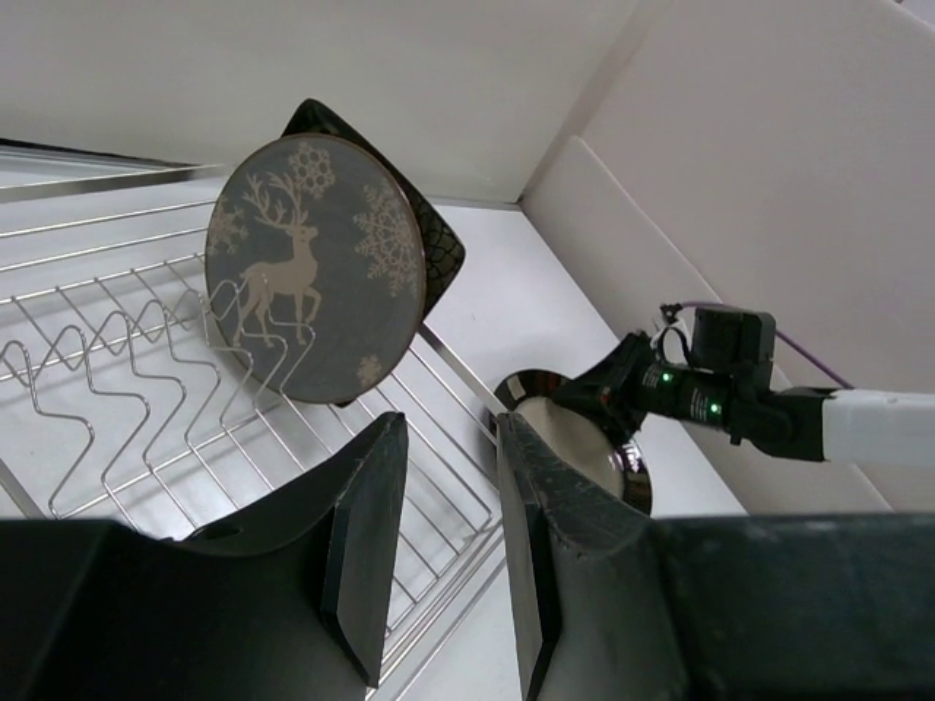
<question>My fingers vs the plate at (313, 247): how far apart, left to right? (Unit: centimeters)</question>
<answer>For the plate at (313, 247): 11.9 cm left.</answer>
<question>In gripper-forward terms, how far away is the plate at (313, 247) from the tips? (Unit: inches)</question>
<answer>About 10.8 in.</answer>
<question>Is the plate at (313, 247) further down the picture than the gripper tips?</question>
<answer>No.</answer>
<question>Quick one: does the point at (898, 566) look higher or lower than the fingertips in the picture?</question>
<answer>In the picture, the point at (898, 566) appears lower than the fingertips.</answer>
